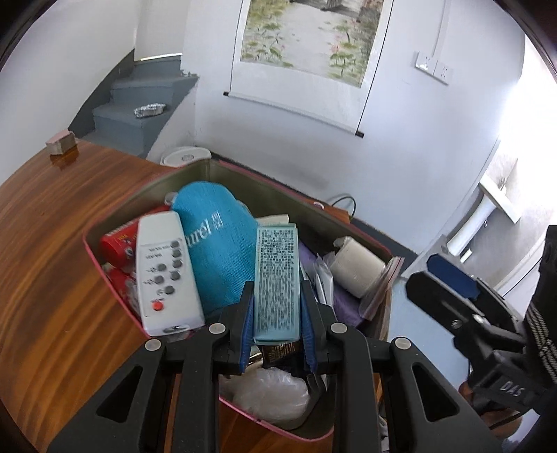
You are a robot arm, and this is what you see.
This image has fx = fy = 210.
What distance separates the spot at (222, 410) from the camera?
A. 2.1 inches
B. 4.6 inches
B.

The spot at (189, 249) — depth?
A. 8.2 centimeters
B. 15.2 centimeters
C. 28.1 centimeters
B.

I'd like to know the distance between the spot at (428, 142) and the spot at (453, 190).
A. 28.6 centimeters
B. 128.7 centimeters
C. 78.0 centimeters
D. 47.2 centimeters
A.

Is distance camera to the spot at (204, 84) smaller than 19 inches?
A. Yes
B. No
B.

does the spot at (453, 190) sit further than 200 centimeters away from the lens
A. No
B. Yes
A.

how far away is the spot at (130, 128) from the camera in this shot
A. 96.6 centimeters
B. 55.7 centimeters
A.

